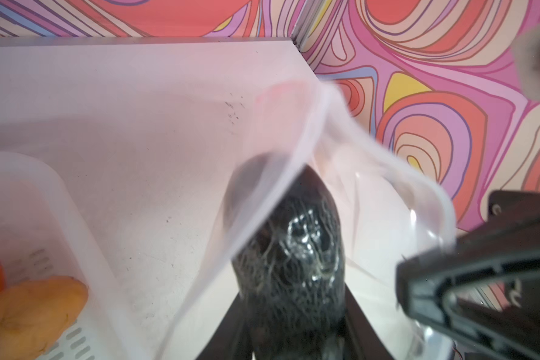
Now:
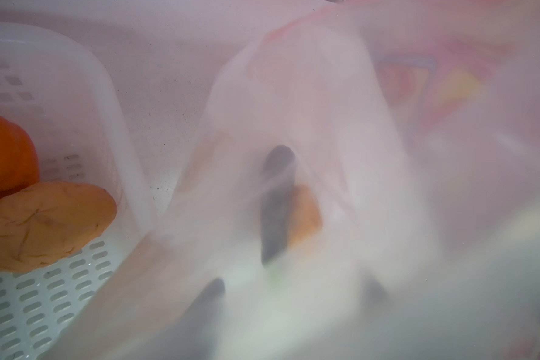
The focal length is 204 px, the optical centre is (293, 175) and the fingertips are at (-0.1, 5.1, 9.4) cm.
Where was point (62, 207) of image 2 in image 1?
[28, 309]
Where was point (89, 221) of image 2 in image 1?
[59, 314]
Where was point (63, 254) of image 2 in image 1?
[37, 353]
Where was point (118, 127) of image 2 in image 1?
[71, 220]
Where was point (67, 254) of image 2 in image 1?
[42, 352]
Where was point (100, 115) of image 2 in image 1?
[52, 214]
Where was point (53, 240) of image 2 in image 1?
[23, 344]
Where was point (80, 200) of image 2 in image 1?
[47, 296]
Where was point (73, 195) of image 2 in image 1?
[39, 294]
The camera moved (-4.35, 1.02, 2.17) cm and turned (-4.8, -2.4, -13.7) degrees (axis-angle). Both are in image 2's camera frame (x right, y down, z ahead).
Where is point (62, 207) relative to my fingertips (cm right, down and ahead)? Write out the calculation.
Same point in image 1: (28, 309)
Lens distortion: small
With the camera's turn undone = (28, 309) rotated by (4.8, 2.4, 13.7) degrees = (39, 221)
Shift in x = 39 - 62 = -23 px
Pixels from centre = 39 - 293 = -254 px
Depth = (focal length * move right - pixels from centre * move ahead) / shift = (204 * (-4.35) - (-254) * 2.17) / (-23) = (-887.4 - (-551.18)) / (-23) = -336.22 / (-23) = 14.6 cm
Right of the camera = (x - centre x) * depth / focal length = (62 - 293) * 14.6 / 204 = -16.5 cm
Down from the camera = (y - centre y) * depth / focal length = (207 - 175) * 14.6 / 204 = 2.3 cm
Offset = (right, down, depth) - fingertips = (-16.5, 2.3, 14.6) - (-0.1, 5.1, 9.4) = (-16.4, -2.8, 5.2) cm
Would the fingertips close on that exact spot? no
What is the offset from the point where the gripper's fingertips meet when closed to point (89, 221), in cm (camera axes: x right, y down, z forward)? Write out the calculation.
Same point in image 1: (59, 314)
Lens distortion: small
With the camera's turn undone = (59, 314) rotated by (4.8, 2.4, 13.7) degrees = (65, 233)
Shift in x = 65 - 89 = -24 px
Pixels from centre = 65 - 293 = -228 px
Depth = (focal length * move right - pixels from centre * move ahead) / shift = (204 * (-4.35) - (-228) * 2.17) / (-24) = (-887.4 - (-494.76)) / (-24) = -392.64 / (-24) = 16.4 cm
Right of the camera: about -16.5 cm
Down from the camera: about 3.4 cm
Offset = (right, down, depth) - fingertips = (-16.5, 3.4, 16.4) - (-0.1, 5.1, 9.4) = (-16.4, -1.7, 7.0) cm
Would the fingertips close on that exact spot? no
